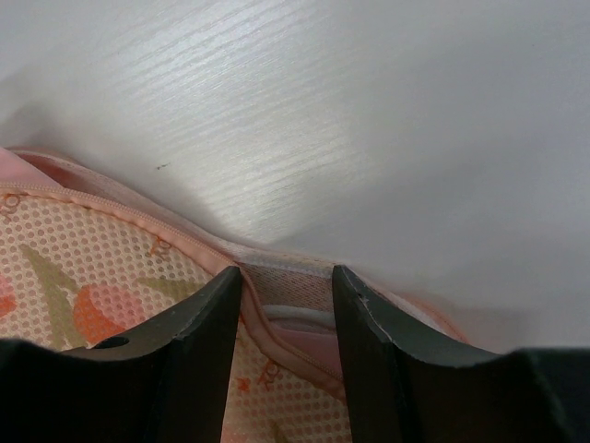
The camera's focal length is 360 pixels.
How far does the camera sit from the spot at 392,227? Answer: 5.5in
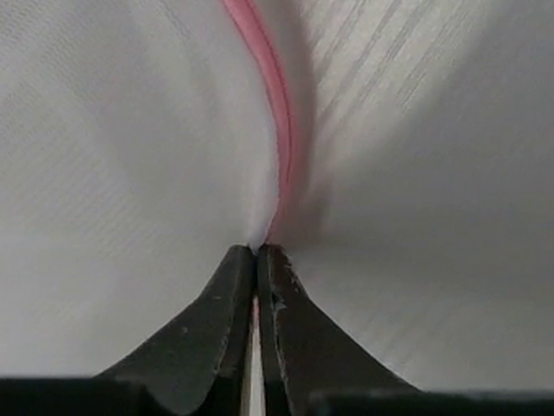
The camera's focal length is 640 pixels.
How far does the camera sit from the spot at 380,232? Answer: 5.5in
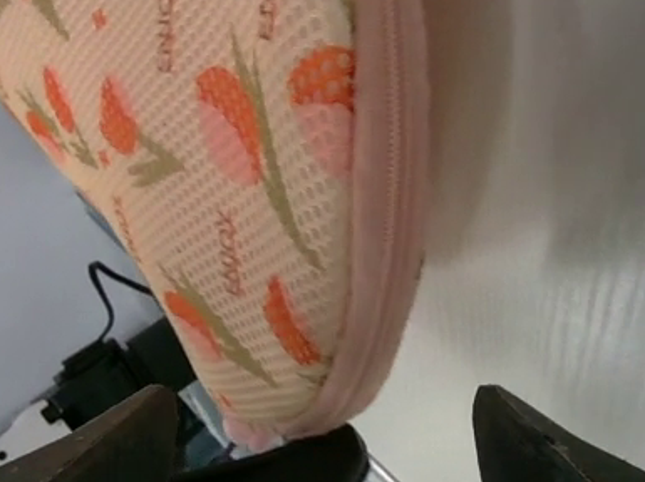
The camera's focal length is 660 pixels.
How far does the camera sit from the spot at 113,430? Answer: 4.2in
